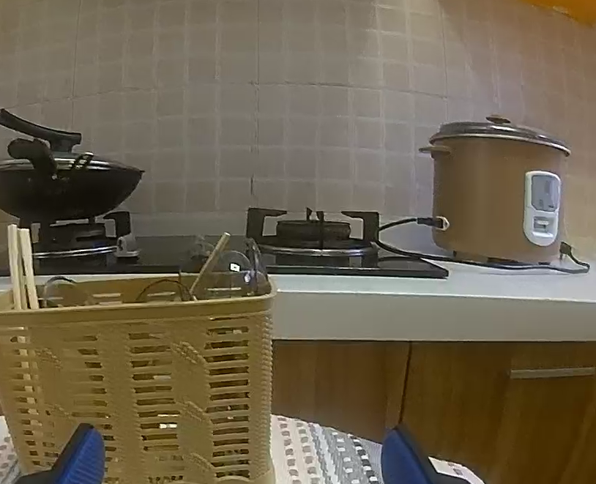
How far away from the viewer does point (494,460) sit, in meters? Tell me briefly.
In camera coordinates, point (494,460) has a depth of 0.495 meters.

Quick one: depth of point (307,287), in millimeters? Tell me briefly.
The distance between the lens and point (307,287) is 453 millimeters.

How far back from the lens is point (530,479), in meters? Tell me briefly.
The camera is separated from point (530,479) by 0.504 meters.

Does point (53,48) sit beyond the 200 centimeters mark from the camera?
nope

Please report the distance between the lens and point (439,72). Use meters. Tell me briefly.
The distance between the lens and point (439,72) is 1.013 meters.

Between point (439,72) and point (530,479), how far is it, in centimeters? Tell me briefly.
Point (530,479) and point (439,72) are 88.8 centimeters apart.

